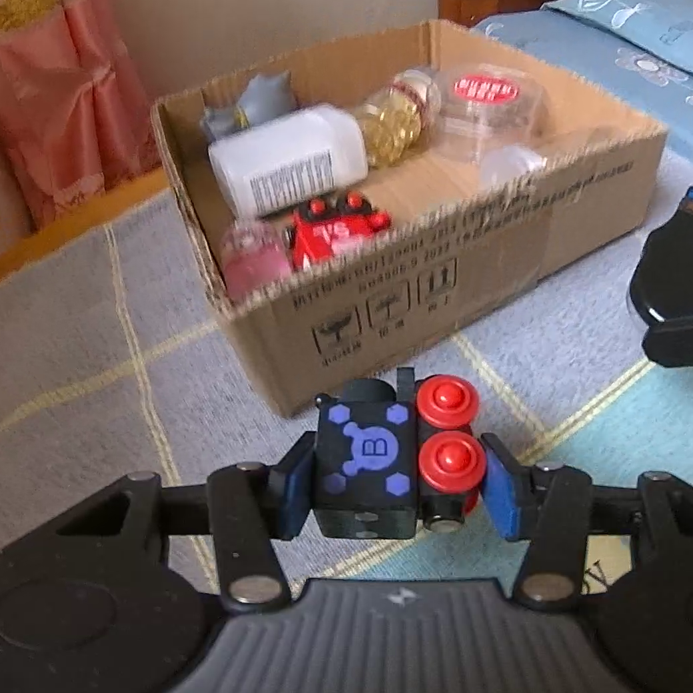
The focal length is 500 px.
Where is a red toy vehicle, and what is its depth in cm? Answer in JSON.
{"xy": [327, 225], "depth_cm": 23.3}
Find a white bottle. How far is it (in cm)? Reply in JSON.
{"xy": [268, 168], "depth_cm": 25.6}
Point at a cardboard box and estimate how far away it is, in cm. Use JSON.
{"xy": [460, 249], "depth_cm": 20.6}
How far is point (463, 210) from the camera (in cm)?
19.0
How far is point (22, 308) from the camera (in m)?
0.272
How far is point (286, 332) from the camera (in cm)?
18.0
